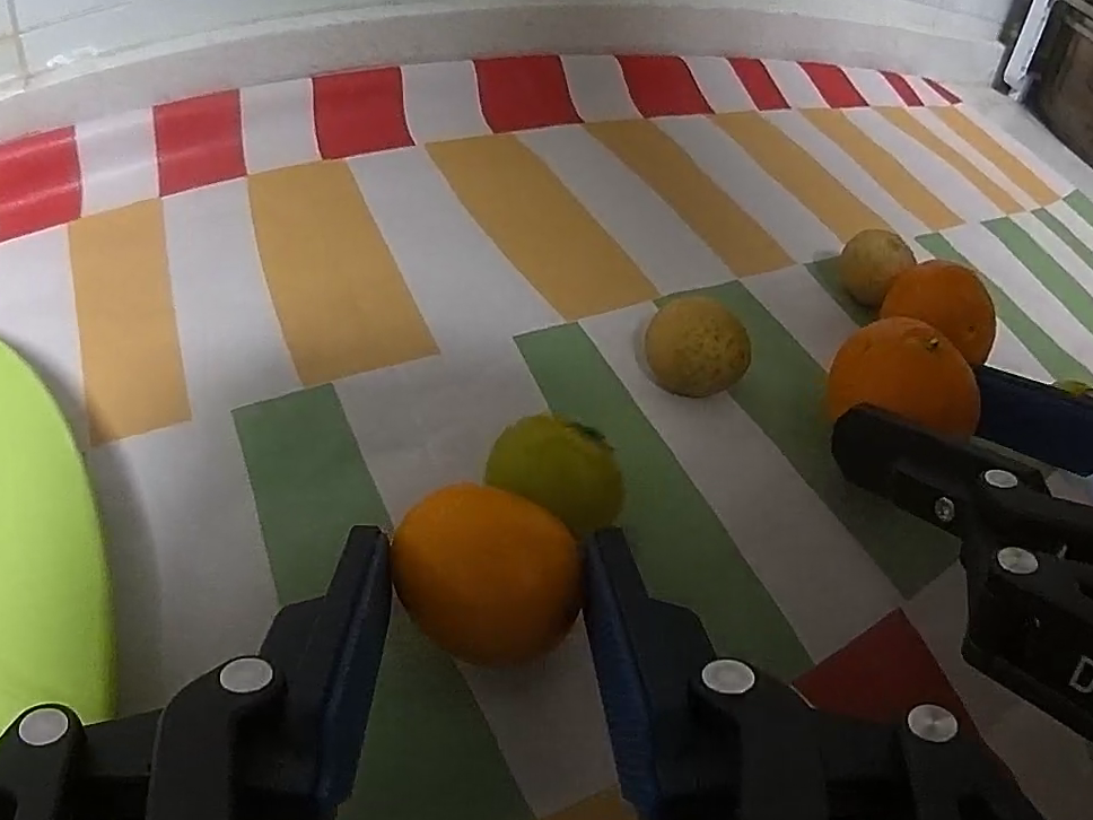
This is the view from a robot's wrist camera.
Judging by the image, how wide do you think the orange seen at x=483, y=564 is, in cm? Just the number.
3.3

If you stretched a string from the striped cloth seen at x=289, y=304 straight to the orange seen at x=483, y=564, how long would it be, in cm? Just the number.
11.5

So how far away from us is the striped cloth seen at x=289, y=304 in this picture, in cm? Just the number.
19.4

